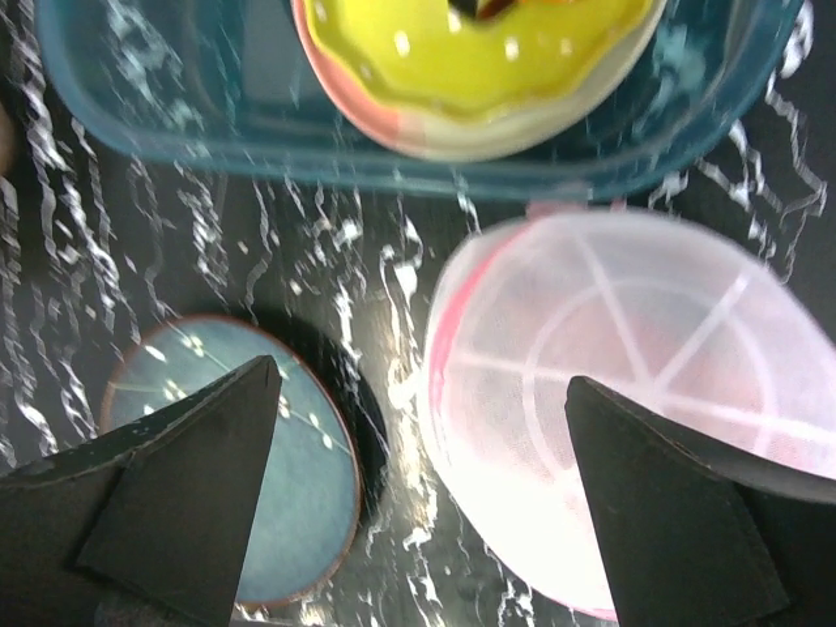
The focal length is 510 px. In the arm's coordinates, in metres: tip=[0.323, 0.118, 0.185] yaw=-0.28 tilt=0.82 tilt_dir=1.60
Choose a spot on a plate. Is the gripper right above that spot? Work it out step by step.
Plate: at (308, 502)
Spot straight below the gripper: (509, 324)
Offset right in the picture ≈ -0.138 m
Offset up in the picture ≈ -0.128 m
Picture right, in the arm's axes = (cos(yaw), sin(yaw)) = (cos(-0.28), sin(-0.28)) = (0.961, -0.276)
Picture up, in the arm's axes = (-sin(yaw), cos(yaw)) = (0.276, 0.961)
Move = offset right × picture right + offset up × picture up = -0.138 × (0.961, -0.276) + (-0.128) × (0.276, 0.961) = (-0.168, -0.085) m
New position = tip + move = (0.323, 0.118) + (-0.168, -0.085) = (0.155, 0.033) m
Distance to move = √((-0.168)² + (-0.085)²) = 0.188 m
Lined up (within 0.02 m)? 0.188 ≥ 0.02, so no
